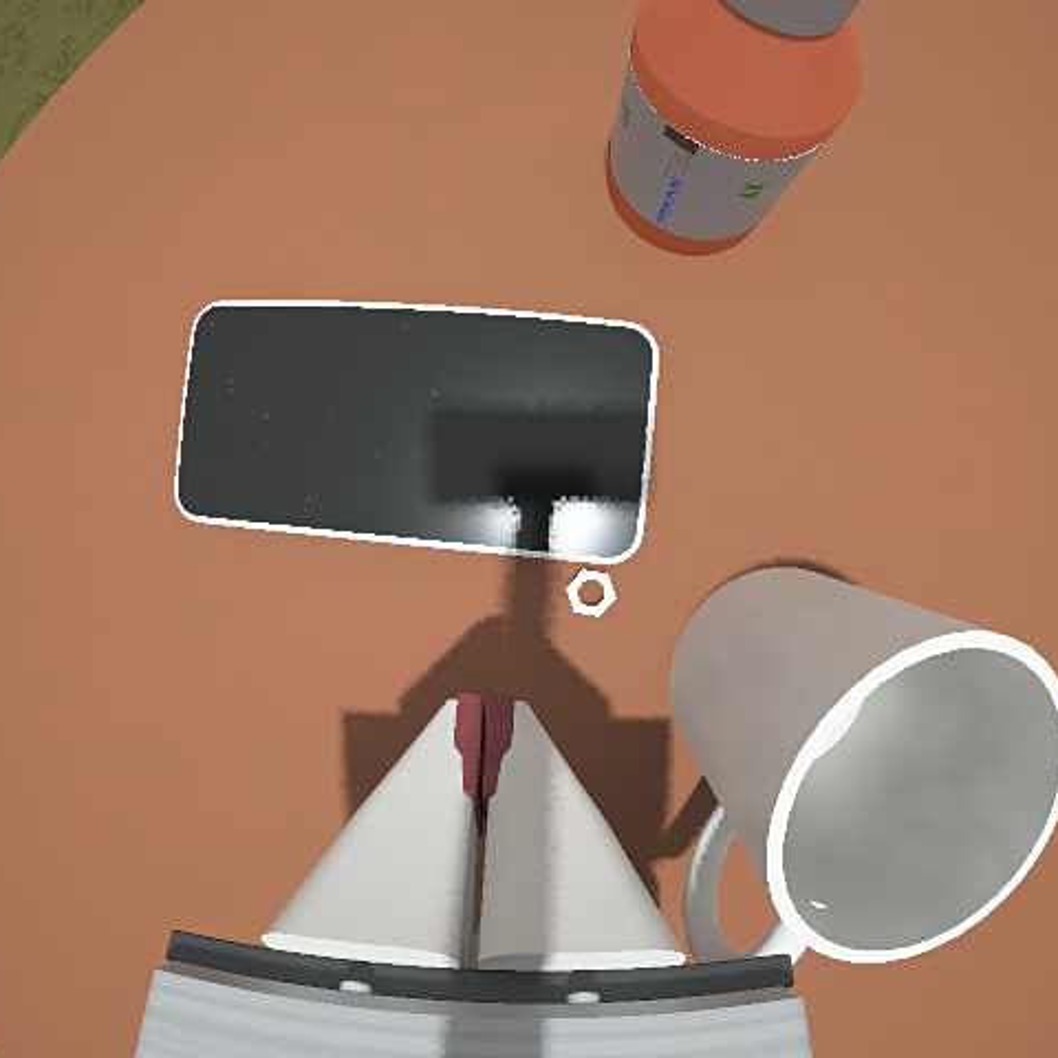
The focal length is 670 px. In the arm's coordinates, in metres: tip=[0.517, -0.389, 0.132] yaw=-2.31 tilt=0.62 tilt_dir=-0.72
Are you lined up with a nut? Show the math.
Nut: at (600, 602)
Spot straight below the gripper: (506, 643)
Offset right in the image ≈ 0.028 m
Offset up in the image ≈ 0.014 m
Image right, in the arm's axes = (cos(yaw), sin(yaw)) = (cos(-2.31), sin(-2.31)) = (-0.674, -0.739)
Image up, in the arm's axes = (-sin(yaw), cos(yaw)) = (0.739, -0.674)
Move = offset right × image right + offset up × image up = 0.028 × (-0.674, -0.739) + 0.014 × (0.739, -0.674) = (-0.009, -0.030) m
New position = tip + move = (0.517, -0.389) + (-0.009, -0.030) = (0.508, -0.419) m
Distance to move = √((-0.009)² + (-0.030)²) = 0.031 m
Lined up (within 0.02 m)? 0.031 ≥ 0.02, so no
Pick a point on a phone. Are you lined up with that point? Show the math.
Phone: at (419, 426)
Spot straight below the gripper: (506, 643)
Offset right in the image ≈ -0.026 m
Offset up in the image ≈ 0.066 m
Image right, in the arm's axes = (cos(yaw), sin(yaw)) = (cos(-2.31), sin(-2.31)) = (-0.674, -0.739)
Image up, in the arm's axes = (-sin(yaw), cos(yaw)) = (0.739, -0.674)
Move = offset right × image right + offset up × image up = -0.026 × (-0.674, -0.739) + 0.066 × (0.739, -0.674) = (0.066, -0.025) m
New position = tip + move = (0.517, -0.389) + (0.066, -0.025) = (0.583, -0.414) m
Distance to move = √(0.066² + (-0.025)²) = 0.071 m
Lined up (within 0.02 m)? 0.071 ≥ 0.02, so no
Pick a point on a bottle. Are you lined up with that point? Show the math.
Bottle: at (726, 113)
Spot straight below the gripper: (506, 643)
Offset right in the image ≈ 0.048 m
Offset up in the image ≈ 0.126 m
Image right, in the arm's axes = (cos(yaw), sin(yaw)) = (cos(-2.31), sin(-2.31)) = (-0.674, -0.739)
Image up, in the arm's axes = (-sin(yaw), cos(yaw)) = (0.739, -0.674)
Move = offset right × image right + offset up × image up = 0.048 × (-0.674, -0.739) + 0.126 × (0.739, -0.674) = (0.061, -0.120) m
New position = tip + move = (0.517, -0.389) + (0.061, -0.120) = (0.578, -0.509) m
Distance to move = √(0.061² + (-0.120)²) = 0.135 m
Lined up (within 0.02 m)? 0.135 ≥ 0.02, so no
